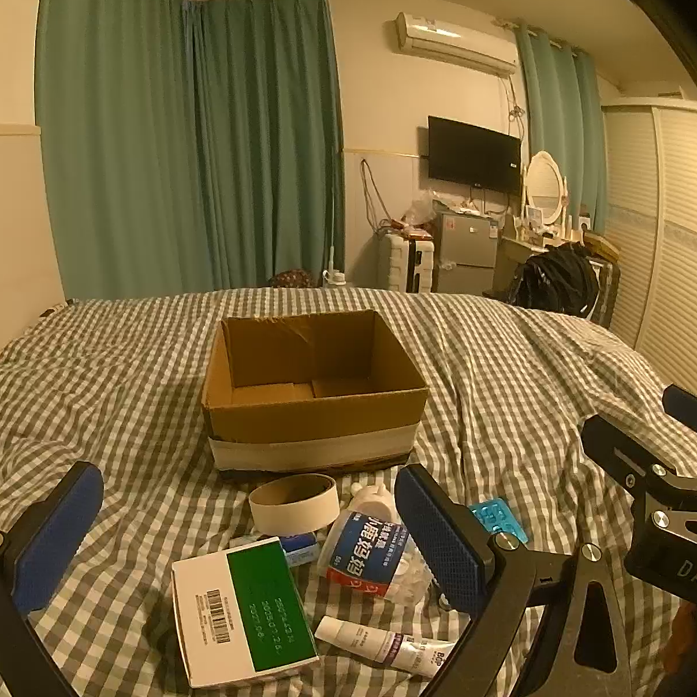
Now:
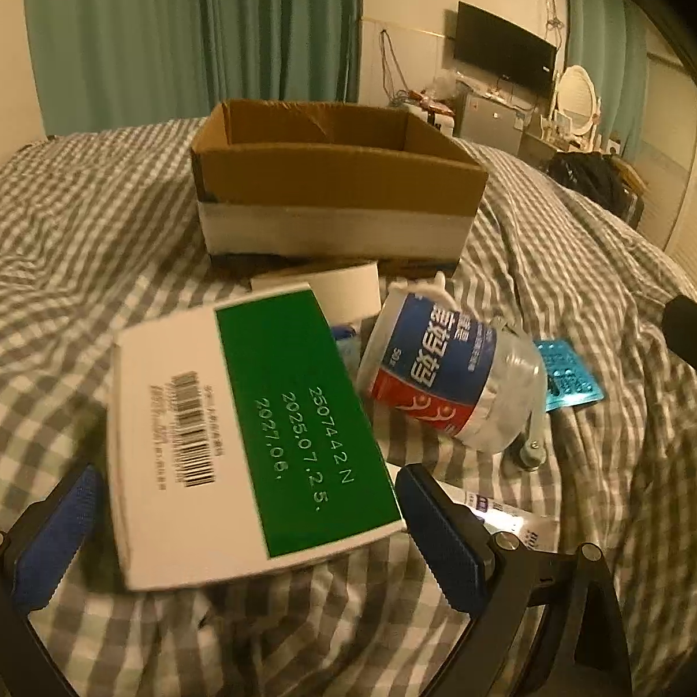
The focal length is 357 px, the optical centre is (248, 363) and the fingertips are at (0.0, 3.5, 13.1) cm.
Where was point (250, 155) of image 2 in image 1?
[246, 410]
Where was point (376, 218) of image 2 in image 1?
[339, 441]
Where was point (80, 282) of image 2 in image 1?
[119, 480]
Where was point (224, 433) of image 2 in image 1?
[234, 620]
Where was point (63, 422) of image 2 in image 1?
[138, 603]
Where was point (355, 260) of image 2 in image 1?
[323, 475]
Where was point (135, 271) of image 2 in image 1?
[164, 482]
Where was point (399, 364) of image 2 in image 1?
[340, 564]
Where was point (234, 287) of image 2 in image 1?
[236, 494]
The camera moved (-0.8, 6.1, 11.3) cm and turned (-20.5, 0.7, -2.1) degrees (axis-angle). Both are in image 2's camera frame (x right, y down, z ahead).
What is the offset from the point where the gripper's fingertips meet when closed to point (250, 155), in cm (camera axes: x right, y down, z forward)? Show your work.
Same point in image 1: (246, 410)
Lens distortion: too large to triangulate
Estimated depth ~ 19.6 cm
Right of the camera ~ 0.2 cm
Down from the camera ~ -13.1 cm
Offset = (right, down, depth) - fingertips = (0.2, -13.1, 19.6) - (0.0, 3.5, 13.1) = (0.2, -16.6, 6.5) cm
Between the fingers? no
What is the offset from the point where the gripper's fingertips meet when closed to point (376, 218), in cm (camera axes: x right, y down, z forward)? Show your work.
Same point in image 1: (339, 441)
Lens distortion: too large to triangulate
Estimated depth ~ 22.7 cm
Right of the camera ~ 9.1 cm
Down from the camera ~ -10.4 cm
Offset = (right, down, depth) - fingertips = (9.1, -10.4, 22.7) - (0.0, 3.5, 13.1) = (9.1, -13.9, 9.6) cm
Between the fingers? no
